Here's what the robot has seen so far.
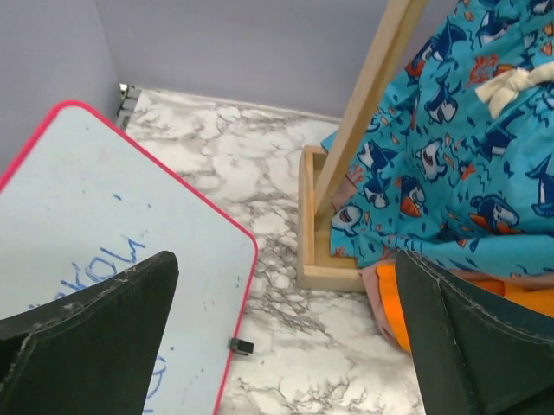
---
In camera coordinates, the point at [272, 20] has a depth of 24 inches.
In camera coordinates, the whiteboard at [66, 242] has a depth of 14 inches.
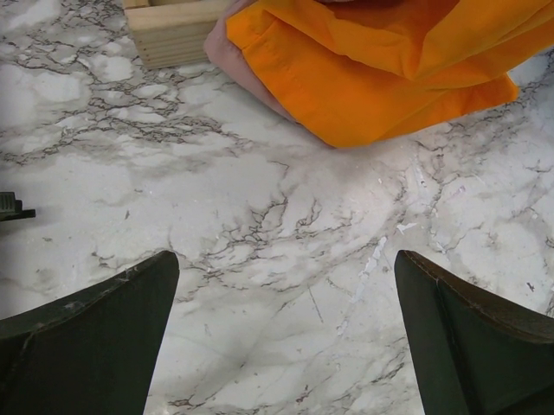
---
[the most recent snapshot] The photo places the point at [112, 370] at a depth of 4 inches.
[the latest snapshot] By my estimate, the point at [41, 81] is 12 inches from the camera.
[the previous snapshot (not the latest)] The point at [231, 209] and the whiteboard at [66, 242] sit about 11 inches from each other.
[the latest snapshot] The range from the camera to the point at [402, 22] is 8 inches.
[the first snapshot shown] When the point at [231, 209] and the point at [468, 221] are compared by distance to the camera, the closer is the point at [468, 221].
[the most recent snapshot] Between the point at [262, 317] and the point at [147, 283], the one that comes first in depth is the point at [147, 283].
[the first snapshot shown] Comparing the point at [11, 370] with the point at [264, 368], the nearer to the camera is the point at [11, 370].
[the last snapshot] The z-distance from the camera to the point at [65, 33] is 12 inches.
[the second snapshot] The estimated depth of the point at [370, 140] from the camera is 11 inches.
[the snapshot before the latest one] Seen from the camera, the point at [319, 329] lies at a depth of 21 inches.
